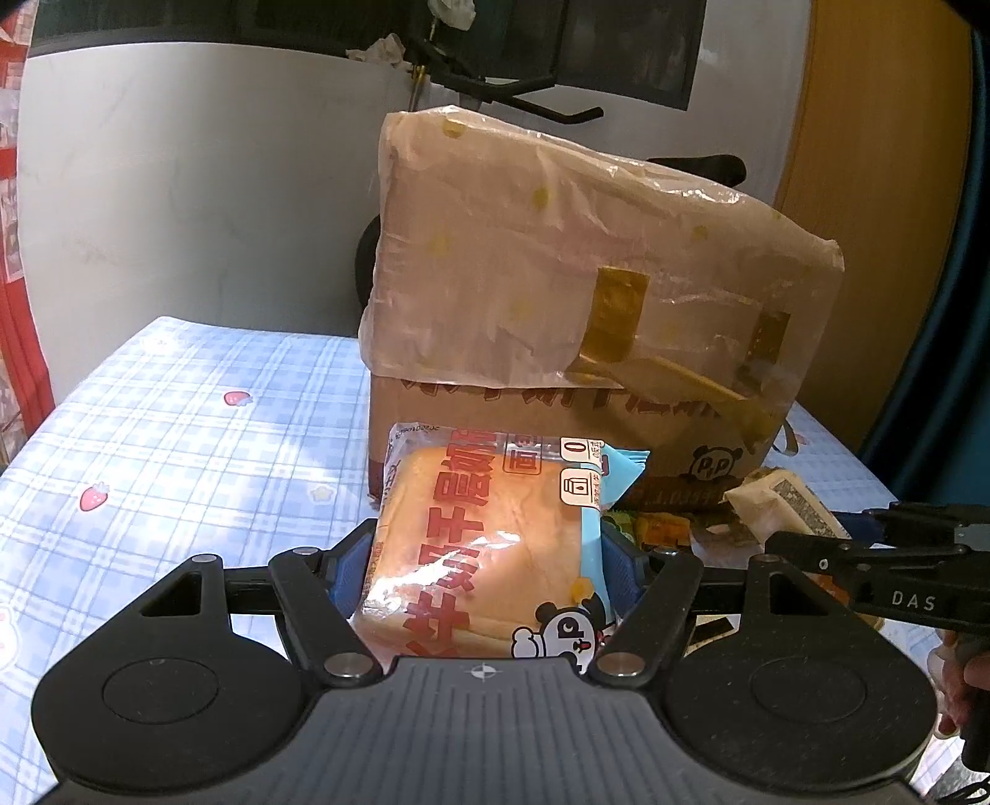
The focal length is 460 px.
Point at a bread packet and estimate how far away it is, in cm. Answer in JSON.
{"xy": [486, 552], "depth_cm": 12.7}
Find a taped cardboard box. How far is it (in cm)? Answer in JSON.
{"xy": [644, 297], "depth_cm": 22.7}
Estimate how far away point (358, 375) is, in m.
0.431
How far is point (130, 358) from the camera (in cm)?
39.1
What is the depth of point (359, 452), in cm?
33.4
